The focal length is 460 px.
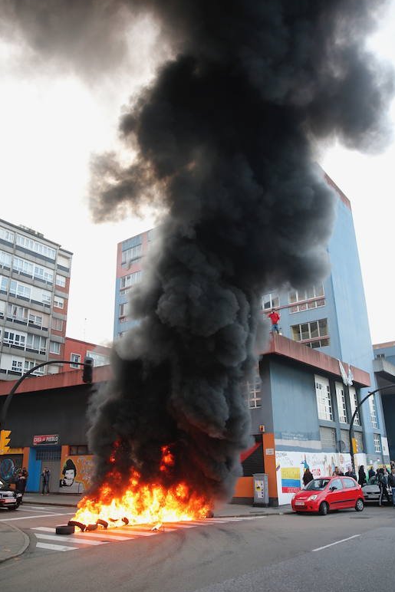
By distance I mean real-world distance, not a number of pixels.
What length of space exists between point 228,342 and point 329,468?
1782 cm

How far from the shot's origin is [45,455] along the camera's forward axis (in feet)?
98.8

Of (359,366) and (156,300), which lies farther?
(359,366)

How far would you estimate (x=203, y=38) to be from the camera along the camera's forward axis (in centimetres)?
1195

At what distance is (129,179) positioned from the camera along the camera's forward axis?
1437cm

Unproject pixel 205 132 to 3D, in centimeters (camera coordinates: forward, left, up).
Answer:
(1397, -25, 493)

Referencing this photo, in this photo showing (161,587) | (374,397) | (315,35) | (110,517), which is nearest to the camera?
(161,587)

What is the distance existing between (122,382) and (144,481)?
3244mm

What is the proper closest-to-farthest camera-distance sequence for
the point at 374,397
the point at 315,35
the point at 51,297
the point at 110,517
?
the point at 315,35 → the point at 110,517 → the point at 374,397 → the point at 51,297

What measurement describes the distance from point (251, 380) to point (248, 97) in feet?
28.5

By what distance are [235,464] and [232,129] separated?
1019 cm

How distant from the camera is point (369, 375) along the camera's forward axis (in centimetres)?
3529

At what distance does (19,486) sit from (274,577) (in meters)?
21.8

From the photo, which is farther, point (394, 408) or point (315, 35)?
point (394, 408)

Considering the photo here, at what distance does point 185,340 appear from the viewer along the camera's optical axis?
14161 mm

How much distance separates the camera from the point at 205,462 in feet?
45.8

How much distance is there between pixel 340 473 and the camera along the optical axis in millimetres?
24178

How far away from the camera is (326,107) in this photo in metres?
13.0

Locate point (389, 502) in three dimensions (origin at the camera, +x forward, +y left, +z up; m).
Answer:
(20.67, -8.59, -9.26)

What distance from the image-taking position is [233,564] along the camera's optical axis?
7716 millimetres

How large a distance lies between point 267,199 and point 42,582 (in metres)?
10.8

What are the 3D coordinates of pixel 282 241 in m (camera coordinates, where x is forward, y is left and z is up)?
(14.10, -2.59, 1.64)

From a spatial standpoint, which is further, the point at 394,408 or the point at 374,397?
the point at 394,408
